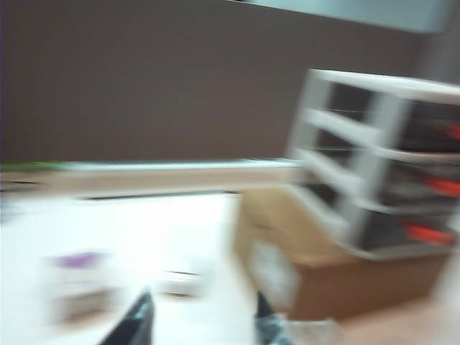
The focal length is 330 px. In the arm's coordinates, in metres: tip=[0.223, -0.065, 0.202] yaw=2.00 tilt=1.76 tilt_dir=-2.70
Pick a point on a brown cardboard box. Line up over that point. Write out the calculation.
Brown cardboard box: pixel (338, 280)
Where the gripper would land: below the picture
Error right in the picture: about 0.119 m
Error up in the picture: about 0.193 m
Picture right, in the arm's axes = (cos(yaw), sin(yaw)) = (cos(2.00), sin(2.00)) = (-0.416, 0.909)
Picture up, in the arm's axes = (-sin(yaw), cos(yaw)) = (-0.909, -0.416)
Move = error right * picture right + error up * picture up = 0.119 * (-0.416, 0.909) + 0.193 * (-0.909, -0.416) = (-0.225, 0.028) m
New position = tip + move = (0.223, -0.065) + (-0.225, 0.028) = (-0.002, -0.037) m
Distance to move = sqrt((-0.225)^2 + 0.028^2) = 0.227 m
Lined up already (within 0.02 m)? 0.227 >= 0.02, so no
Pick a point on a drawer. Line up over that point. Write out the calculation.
Drawer: pixel (374, 157)
Where the gripper would land: below the picture
Error right in the picture: about 0.132 m
Error up in the picture: about 0.205 m
Picture right, in the arm's axes = (cos(yaw), sin(yaw)) = (cos(2.00), sin(2.00)) = (-0.416, 0.909)
Picture up, in the arm's axes = (-sin(yaw), cos(yaw)) = (-0.909, -0.416)
Move = error right * picture right + error up * picture up = 0.132 * (-0.416, 0.909) + 0.205 * (-0.909, -0.416) = (-0.241, 0.035) m
New position = tip + move = (0.223, -0.065) + (-0.241, 0.035) = (-0.018, -0.030) m
Distance to move = sqrt((-0.241)^2 + 0.035^2) = 0.244 m
Lined up already (within 0.02 m)? 0.244 >= 0.02, so no
